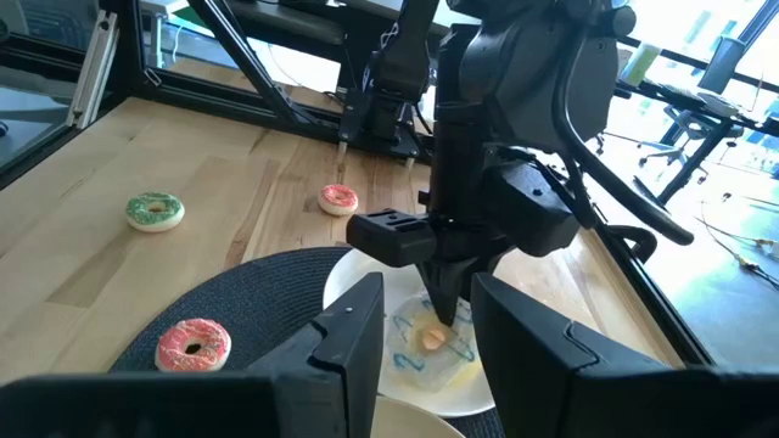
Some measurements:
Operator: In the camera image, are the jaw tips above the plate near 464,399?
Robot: yes
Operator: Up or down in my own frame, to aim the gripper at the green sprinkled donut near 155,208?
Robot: down
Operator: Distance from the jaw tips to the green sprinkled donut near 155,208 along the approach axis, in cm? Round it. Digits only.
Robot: 27
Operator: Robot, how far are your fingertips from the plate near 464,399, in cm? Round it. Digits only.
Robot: 24
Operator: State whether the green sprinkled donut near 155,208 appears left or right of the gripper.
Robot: left
